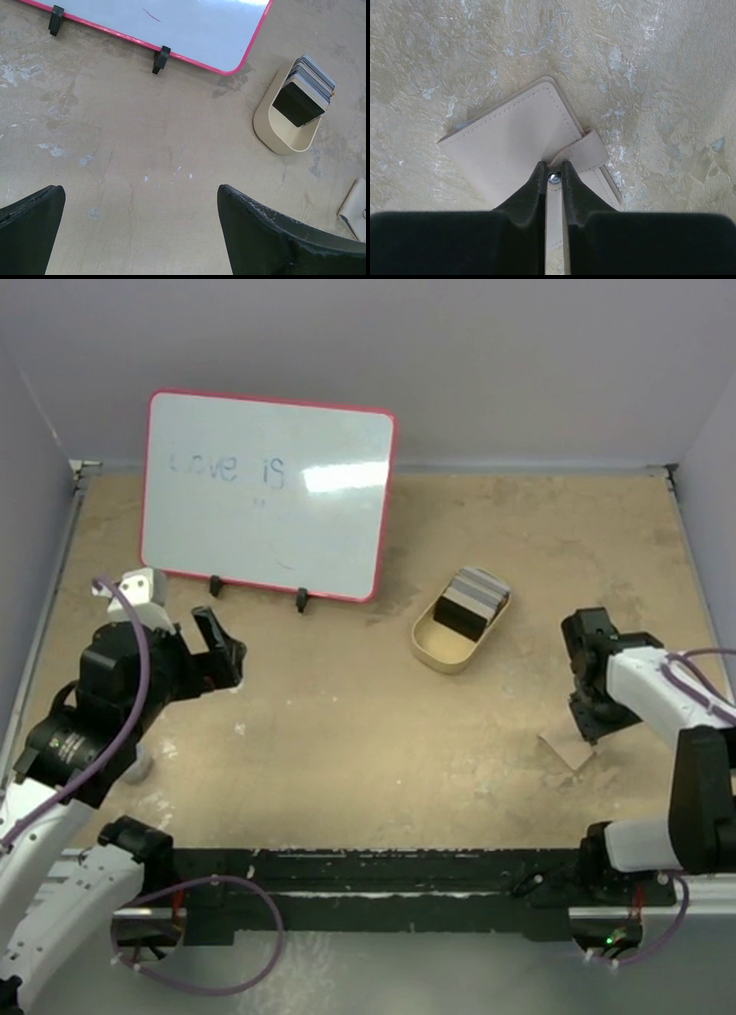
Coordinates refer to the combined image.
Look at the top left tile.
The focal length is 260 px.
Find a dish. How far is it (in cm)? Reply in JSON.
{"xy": [272, 129], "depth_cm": 41.1}
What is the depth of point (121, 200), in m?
0.35
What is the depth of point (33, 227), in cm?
10.8
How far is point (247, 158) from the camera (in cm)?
43.5
